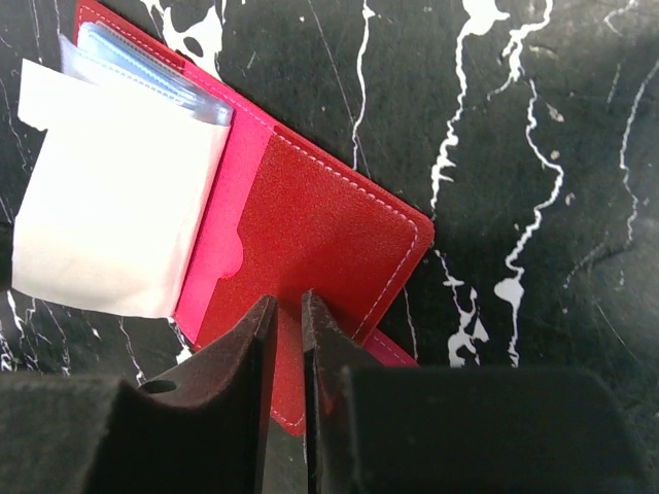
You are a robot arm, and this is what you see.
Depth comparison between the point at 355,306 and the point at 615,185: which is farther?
the point at 355,306

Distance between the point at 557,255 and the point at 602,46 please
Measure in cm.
~5 cm

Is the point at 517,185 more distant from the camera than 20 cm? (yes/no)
no

